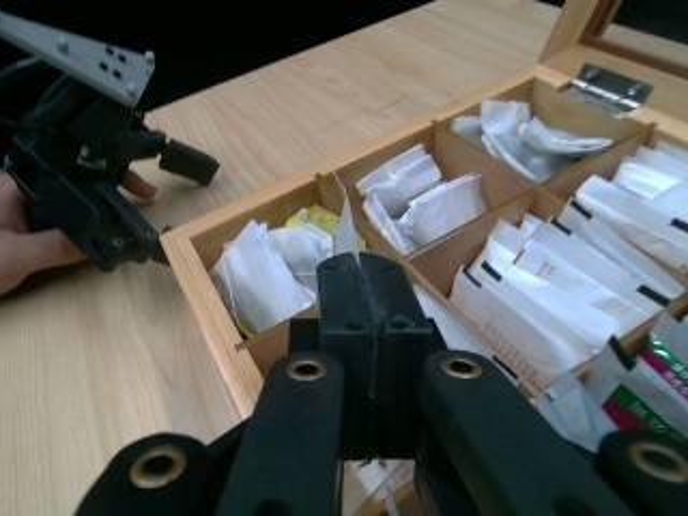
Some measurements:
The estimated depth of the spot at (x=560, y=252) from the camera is 17.8 centimeters.
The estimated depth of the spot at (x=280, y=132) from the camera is 39.1 centimeters.
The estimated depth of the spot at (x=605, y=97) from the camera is 24.2 centimeters.
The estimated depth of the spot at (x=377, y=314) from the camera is 8.8 centimeters.
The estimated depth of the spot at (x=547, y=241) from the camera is 18.0 centimeters.
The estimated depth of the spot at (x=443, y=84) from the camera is 40.8 centimeters.
